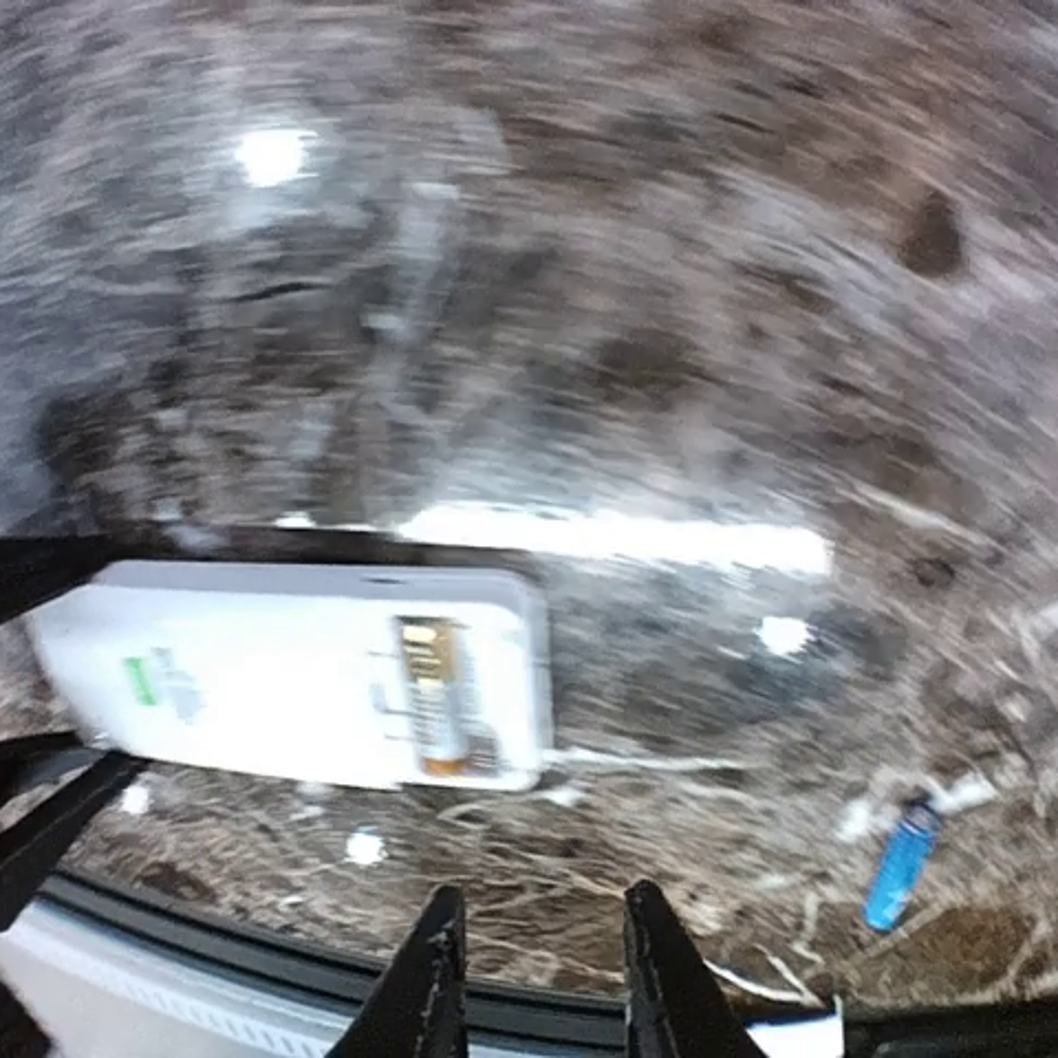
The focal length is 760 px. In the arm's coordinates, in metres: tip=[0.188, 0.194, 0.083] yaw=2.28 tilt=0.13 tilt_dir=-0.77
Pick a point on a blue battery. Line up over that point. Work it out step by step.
Blue battery: pixel (907, 854)
Going straight down, the gripper lands at: (590, 616)
Error right in the image ≈ 0.086 m
Error up in the image ≈ -0.062 m
Image right, in the arm's axes = (cos(yaw), sin(yaw)) = (cos(2.28), sin(2.28)) = (-0.651, 0.759)
Image up, in the arm's axes = (-sin(yaw), cos(yaw)) = (-0.759, -0.651)
Move = error right · image right + error up · image up = 0.086 · (-0.651, 0.759) + (-0.062) · (-0.759, -0.651) = (-0.009, 0.106) m
New position = tip + move = (0.188, 0.194) + (-0.009, 0.106) = (0.179, 0.300) m
Distance to move = √((-0.009)² + 0.106²) = 0.106 m
Lined up already (within 0.02 m)? 0.106 ≥ 0.02, so no
